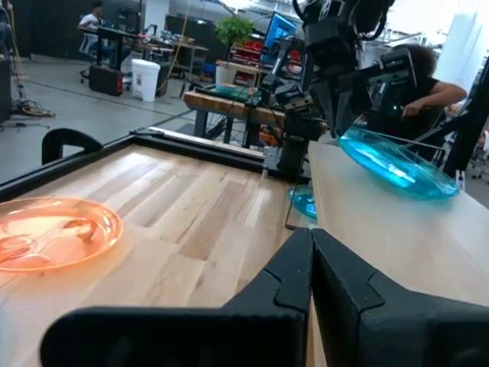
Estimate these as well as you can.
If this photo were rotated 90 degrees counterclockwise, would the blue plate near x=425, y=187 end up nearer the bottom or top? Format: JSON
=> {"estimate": "top"}
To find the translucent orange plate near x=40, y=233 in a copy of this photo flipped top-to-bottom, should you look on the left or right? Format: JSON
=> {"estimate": "left"}
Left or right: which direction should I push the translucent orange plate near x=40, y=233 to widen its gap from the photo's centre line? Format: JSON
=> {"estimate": "left"}
